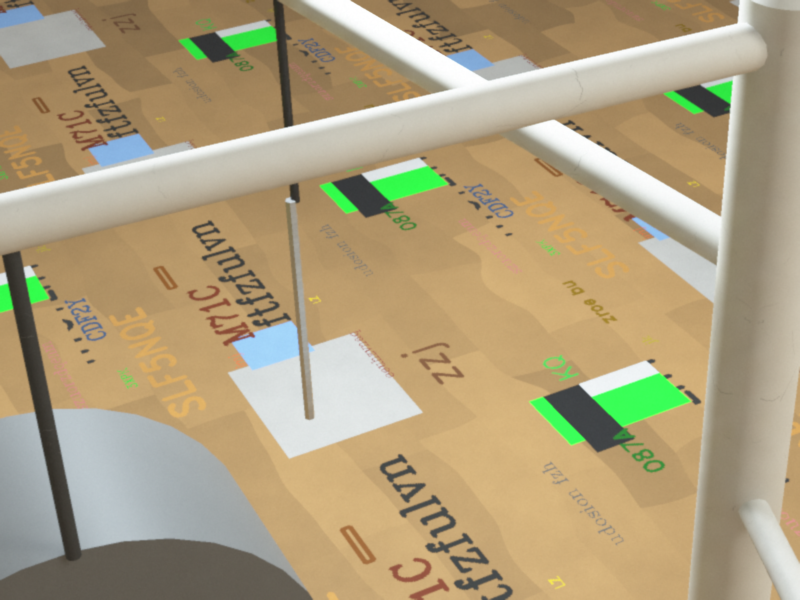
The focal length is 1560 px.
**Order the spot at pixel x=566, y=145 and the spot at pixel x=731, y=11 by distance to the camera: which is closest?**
the spot at pixel x=566, y=145

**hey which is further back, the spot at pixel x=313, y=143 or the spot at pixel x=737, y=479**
the spot at pixel x=737, y=479

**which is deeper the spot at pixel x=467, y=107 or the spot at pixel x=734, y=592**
the spot at pixel x=734, y=592

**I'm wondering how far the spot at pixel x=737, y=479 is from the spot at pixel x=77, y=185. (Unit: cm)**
18.0 cm

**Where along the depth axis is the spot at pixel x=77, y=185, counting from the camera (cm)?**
25.9 cm

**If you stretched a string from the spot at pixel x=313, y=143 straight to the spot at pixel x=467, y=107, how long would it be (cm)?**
3.0 cm

